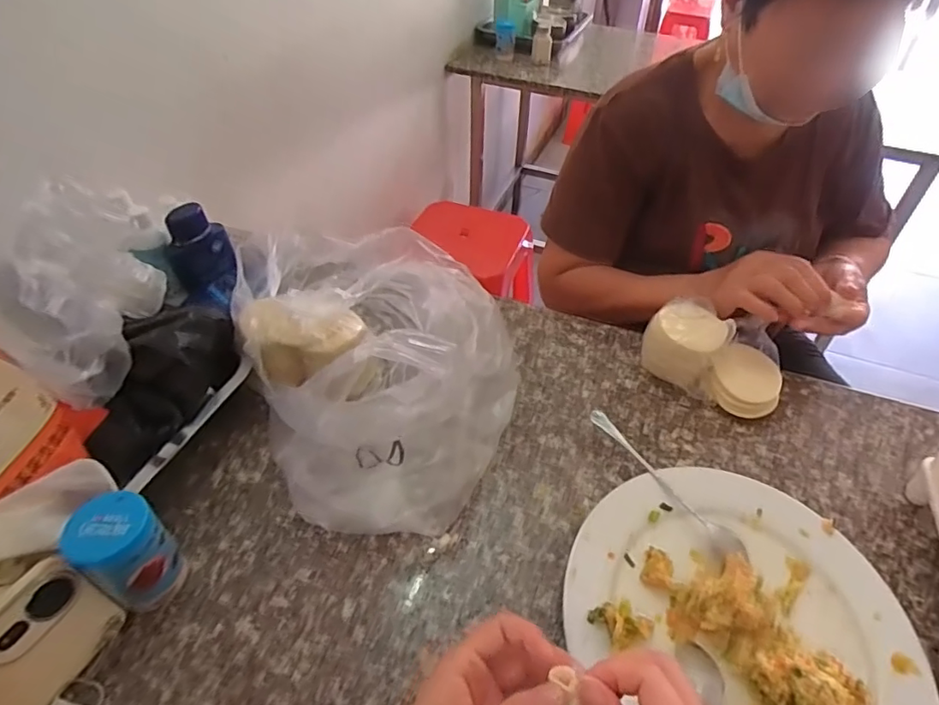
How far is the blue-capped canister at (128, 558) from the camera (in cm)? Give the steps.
Opposite edges: (78, 507), (167, 597)
Real span ≈ 9.0 cm
Span in pixels = sqrt((167 - 78)^2 + (597 - 507)^2) = 127 px
Focal length ≈ 540 px
Distance from the camera = focal length * real span / span in pixels = 540 * 9.0 / 127 = 38.3 cm
